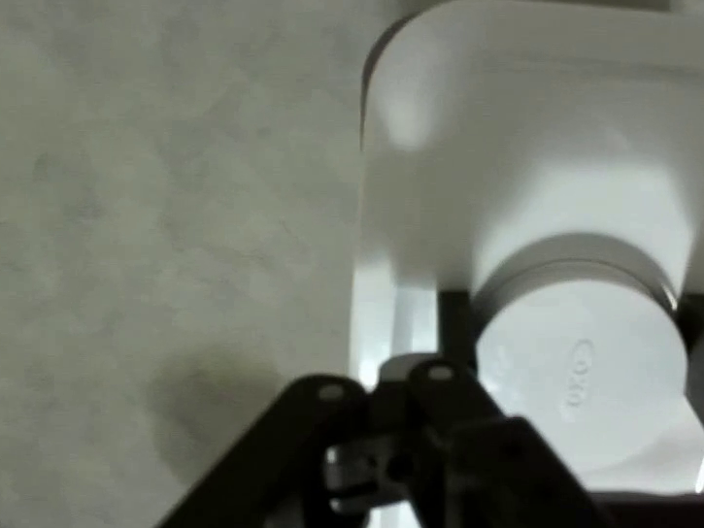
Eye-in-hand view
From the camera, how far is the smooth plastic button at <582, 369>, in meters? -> 0.156 meters.
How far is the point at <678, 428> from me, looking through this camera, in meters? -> 0.168 meters.
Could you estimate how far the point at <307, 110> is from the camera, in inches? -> 14.7 inches.
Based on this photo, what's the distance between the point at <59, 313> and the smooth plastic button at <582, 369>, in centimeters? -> 39.6 centimeters.
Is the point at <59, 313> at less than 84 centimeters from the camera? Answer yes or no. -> Yes.
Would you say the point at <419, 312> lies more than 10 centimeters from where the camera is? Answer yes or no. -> Yes.
